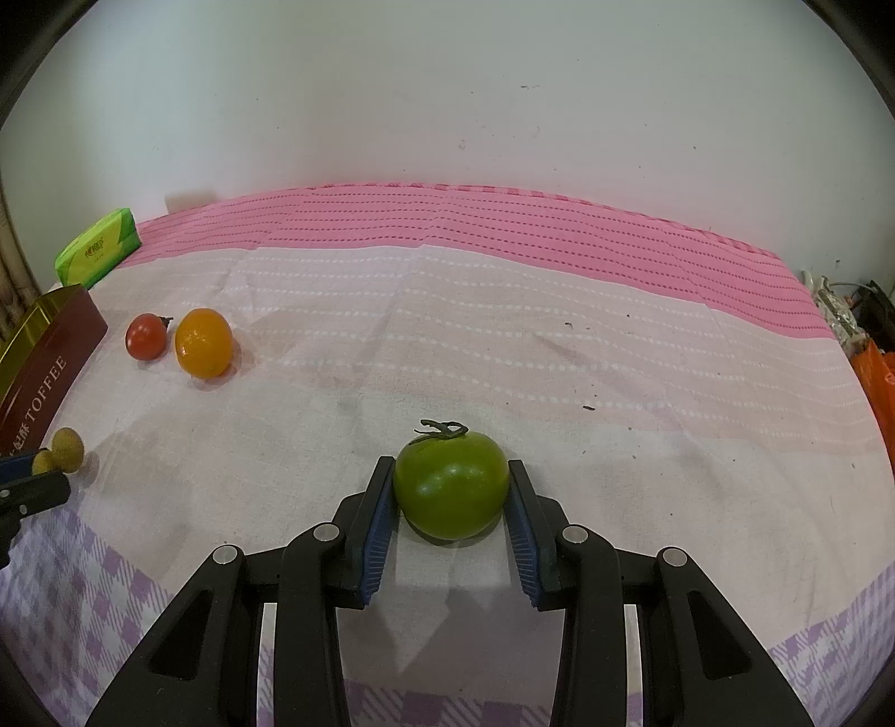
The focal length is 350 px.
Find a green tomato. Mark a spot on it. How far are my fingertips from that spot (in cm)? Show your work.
Where the fingertips would meet: at (451, 474), depth ≈ 12.9 cm
Green tomato: at (452, 475), depth ≈ 9.7 cm
Ahead = object depth - fingertip depth = 9.7 - 12.9 = -3.2 cm
Right of the fingertips ≈ 0.0 cm
Down from the fingertips ≈ -0.9 cm
Distance = √(ahead² + right² + down²) = √((-3.2)² + 0.0² + (-0.9)²) = 3.3 cm
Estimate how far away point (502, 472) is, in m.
0.103
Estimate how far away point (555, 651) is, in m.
0.084
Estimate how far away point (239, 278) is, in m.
0.218
